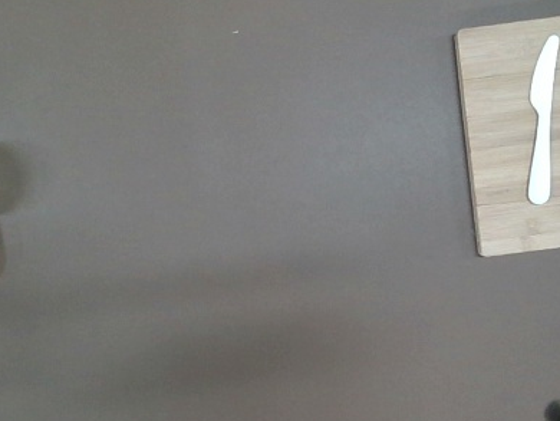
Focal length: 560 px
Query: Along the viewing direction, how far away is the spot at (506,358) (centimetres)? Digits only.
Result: 58.3
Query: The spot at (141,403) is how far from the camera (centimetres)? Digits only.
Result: 63.1
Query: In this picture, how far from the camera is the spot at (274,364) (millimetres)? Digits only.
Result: 612
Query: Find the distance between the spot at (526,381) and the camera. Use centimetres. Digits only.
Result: 58.1
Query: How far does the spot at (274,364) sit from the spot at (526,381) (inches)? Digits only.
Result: 11.0
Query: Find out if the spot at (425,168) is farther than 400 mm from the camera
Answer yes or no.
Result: Yes
